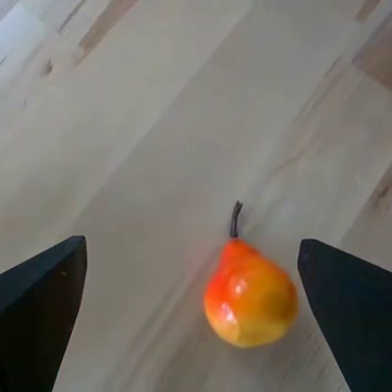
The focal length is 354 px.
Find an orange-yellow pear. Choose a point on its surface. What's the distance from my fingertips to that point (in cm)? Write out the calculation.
Where the fingertips would meet: pixel (195, 260), depth: about 11.0 cm
Orange-yellow pear: pixel (249, 296), depth: about 10.9 cm
Forward = object depth - fingertip depth = 10.9 - 11.0 = -0.1 cm
Right of the fingertips: about 1.7 cm
Down from the fingertips: about 1.1 cm
Straight-line distance = sqrt(forward^2 + right^2 + down^2) = sqrt((-0.1)^2 + 1.7^2 + 1.1^2) = 2.0 cm
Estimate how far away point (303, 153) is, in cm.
14.6
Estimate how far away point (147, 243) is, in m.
0.138
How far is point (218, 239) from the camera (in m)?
0.139
